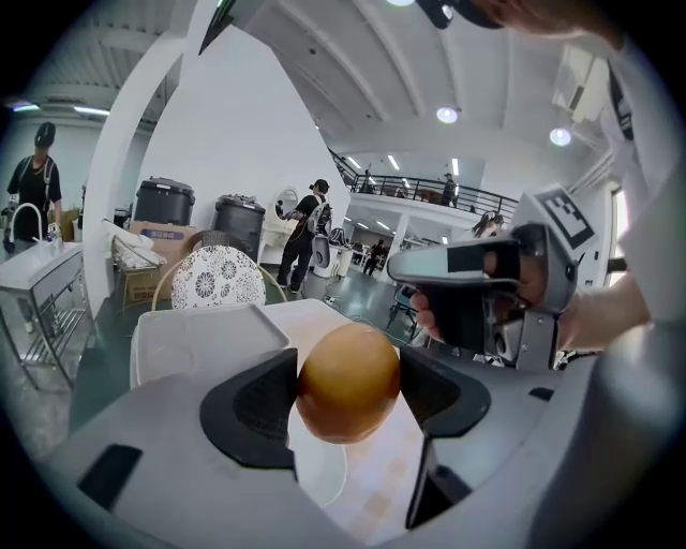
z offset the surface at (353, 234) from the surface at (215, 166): 539 centimetres
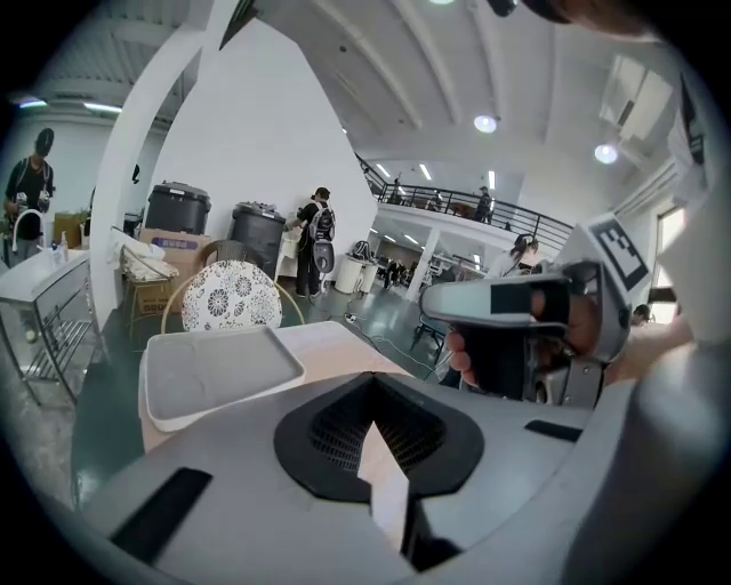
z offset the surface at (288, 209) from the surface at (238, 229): 90 centimetres
